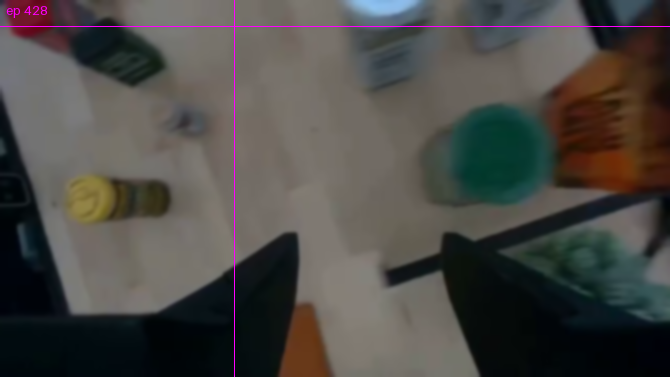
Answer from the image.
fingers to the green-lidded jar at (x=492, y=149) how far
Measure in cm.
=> 9.3 centimetres
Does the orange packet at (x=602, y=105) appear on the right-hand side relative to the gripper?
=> Yes
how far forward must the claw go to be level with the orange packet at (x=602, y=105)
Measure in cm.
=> 9.3 centimetres
